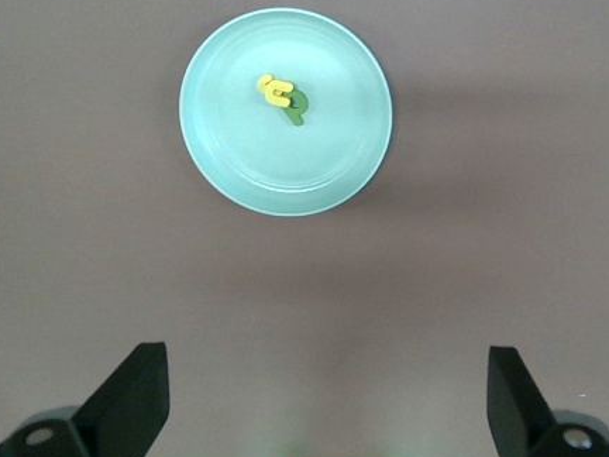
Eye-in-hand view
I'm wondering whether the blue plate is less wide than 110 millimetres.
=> no
